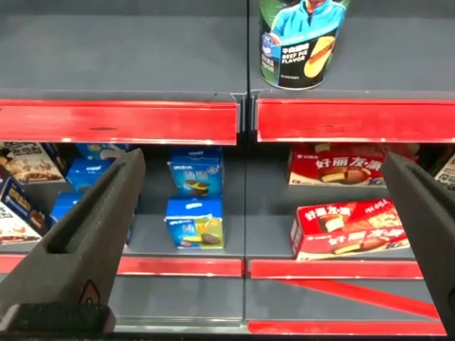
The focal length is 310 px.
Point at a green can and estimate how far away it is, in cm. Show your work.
Position in the image: (302, 43)
Endpoints: (260, 44), (335, 44)
Apparent span = 335 - 260 = 75 px
Actual span ≈ 6.6 cm
Depth = focal length * actual span / apparent span = 310 * 6.6 / 75 = 27.3 cm
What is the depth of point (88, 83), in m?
0.289
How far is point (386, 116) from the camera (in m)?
0.305
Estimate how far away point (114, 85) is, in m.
0.288
